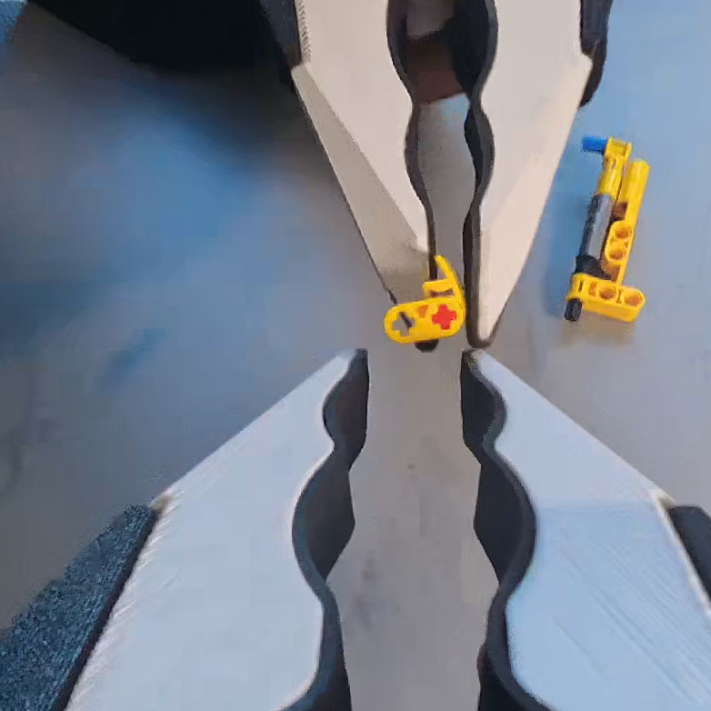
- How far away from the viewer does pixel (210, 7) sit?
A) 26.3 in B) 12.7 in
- B) 12.7 in
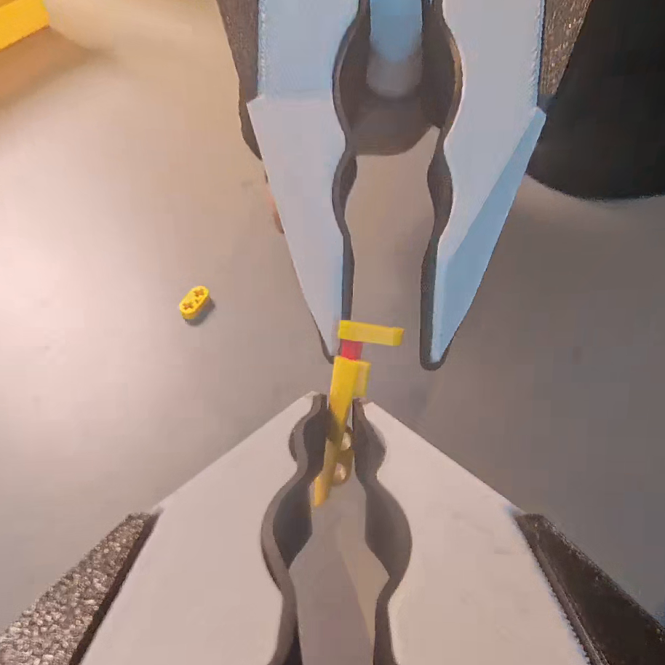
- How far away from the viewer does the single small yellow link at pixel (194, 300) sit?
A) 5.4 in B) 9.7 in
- B) 9.7 in
